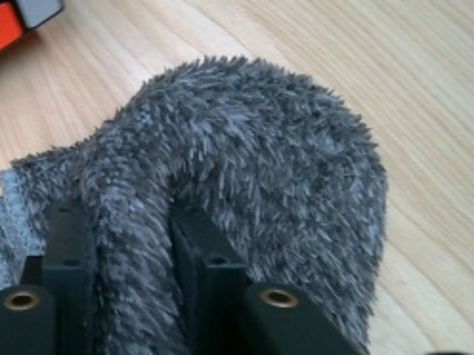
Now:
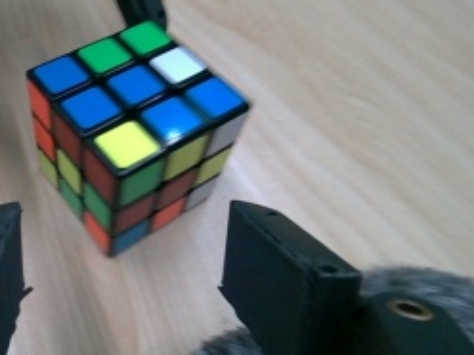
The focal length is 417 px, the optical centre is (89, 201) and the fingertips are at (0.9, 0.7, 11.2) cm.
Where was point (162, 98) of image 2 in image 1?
out of view
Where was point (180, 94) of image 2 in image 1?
out of view
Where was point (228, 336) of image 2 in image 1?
[39, 154]
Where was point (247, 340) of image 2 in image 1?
[57, 157]
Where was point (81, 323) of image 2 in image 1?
out of view
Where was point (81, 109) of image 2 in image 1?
out of view
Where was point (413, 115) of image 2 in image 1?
out of view
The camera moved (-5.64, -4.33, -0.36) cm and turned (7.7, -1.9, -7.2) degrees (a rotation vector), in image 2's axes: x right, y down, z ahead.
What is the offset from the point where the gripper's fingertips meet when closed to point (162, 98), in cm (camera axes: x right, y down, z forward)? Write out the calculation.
In image 1: out of view, so can't triangulate
Depth ≈ 13.8 cm
Right of the camera = (x - centre x) · depth / focal length = (162 - 89) · 13.8 / 417 = 2.4 cm
Down from the camera = (y - centre y) · depth / focal length = (98 - 201) · 13.8 / 417 = -3.4 cm
Offset = (right, down, depth) - fingertips = (2.4, -3.4, 13.8) - (0.9, 0.7, 11.2) = (1.5, -4.1, 2.6) cm
Is that point where the fingertips would close? no
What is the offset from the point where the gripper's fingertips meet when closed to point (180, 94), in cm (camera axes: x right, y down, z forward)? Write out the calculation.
In image 1: out of view, so can't triangulate
Depth ≈ 13.9 cm
Right of the camera = (x - centre x) · depth / focal length = (180 - 89) · 13.9 / 417 = 3.0 cm
Down from the camera = (y - centre y) · depth / focal length = (94 - 201) · 13.9 / 417 = -3.6 cm
Offset = (right, down, depth) - fingertips = (3.0, -3.6, 13.9) - (0.9, 0.7, 11.2) = (2.1, -4.3, 2.7) cm
Is that point where the fingertips would close? no
